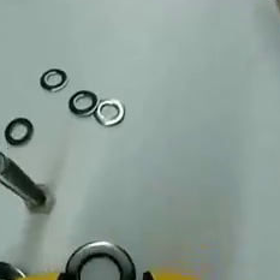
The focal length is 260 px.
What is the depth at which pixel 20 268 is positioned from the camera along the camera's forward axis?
113mm

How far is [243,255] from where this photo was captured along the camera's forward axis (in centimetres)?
13.1

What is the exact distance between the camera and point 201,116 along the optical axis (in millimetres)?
166

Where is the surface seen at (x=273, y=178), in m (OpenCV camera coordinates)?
(0.091, 0.024, 0.154)

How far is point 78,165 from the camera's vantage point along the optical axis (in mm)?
143

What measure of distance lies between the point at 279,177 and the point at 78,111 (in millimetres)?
141

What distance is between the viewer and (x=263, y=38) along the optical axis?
8.49 inches

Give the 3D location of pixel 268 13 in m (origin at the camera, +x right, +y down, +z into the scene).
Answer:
(0.153, -0.146, 0.241)

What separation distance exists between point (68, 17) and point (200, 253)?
205 millimetres

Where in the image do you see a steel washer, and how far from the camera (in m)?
(101, 275), 0.118 m

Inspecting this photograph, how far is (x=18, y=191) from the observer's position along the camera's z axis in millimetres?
98

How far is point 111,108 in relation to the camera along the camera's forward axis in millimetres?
161

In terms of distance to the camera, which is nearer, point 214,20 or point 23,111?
point 23,111

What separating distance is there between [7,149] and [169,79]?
0.118 meters

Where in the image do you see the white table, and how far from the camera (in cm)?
(206, 62), 18.9 cm

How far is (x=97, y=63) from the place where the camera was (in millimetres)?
176

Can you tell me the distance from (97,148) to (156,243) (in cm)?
6.4

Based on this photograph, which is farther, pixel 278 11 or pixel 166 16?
pixel 278 11
